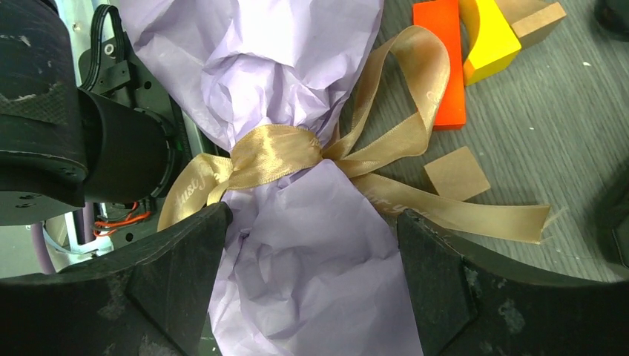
- To center the gripper on the lilac paper near (256, 61), go left or right?
= left
- What advance is still needed to bring the fingertips level with the orange block near (440, 18)? In cm, please.
= 10.5
- How much lateral travel brings the tool tip in line with the orange block near (440, 18)? In cm, please.
= 7.4 right
- lateral delta fingertips to the tan ribbon near (278, 150)
In cm, please.
= 1.3 left
- How far ahead of the fingertips is the lilac paper near (256, 61), measured along the gripper's pointing direction? In cm, please.
= 4.4
- would 3 cm of forward travel leave the gripper short of the tan ribbon near (278, 150)
= No.
